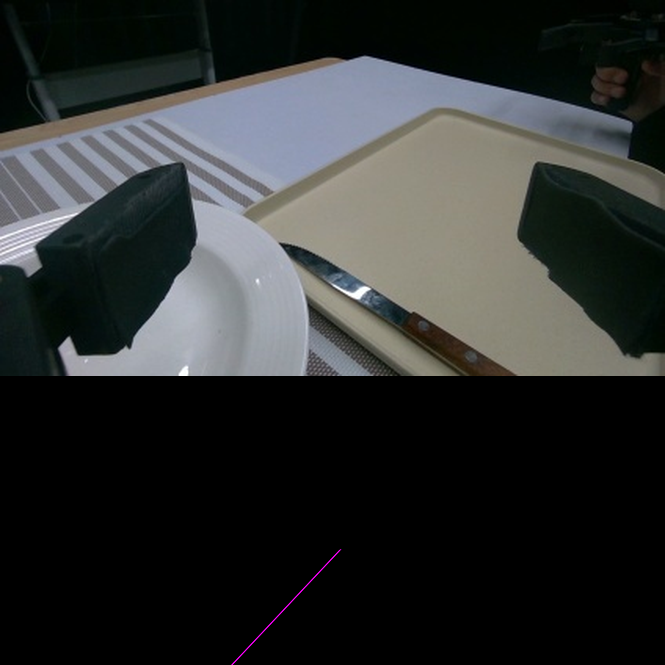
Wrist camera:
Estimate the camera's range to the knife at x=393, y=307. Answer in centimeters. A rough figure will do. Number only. 21
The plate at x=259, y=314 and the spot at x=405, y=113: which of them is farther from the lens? spot at x=405, y=113
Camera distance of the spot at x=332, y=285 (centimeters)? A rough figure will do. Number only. 22
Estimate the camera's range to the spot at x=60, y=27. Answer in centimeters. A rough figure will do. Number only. 140
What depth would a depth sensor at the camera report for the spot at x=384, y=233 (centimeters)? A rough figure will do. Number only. 27
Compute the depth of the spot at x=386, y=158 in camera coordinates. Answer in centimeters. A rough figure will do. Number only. 37
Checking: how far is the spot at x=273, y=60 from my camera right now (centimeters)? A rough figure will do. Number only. 223
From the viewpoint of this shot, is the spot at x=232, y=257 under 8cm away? No.
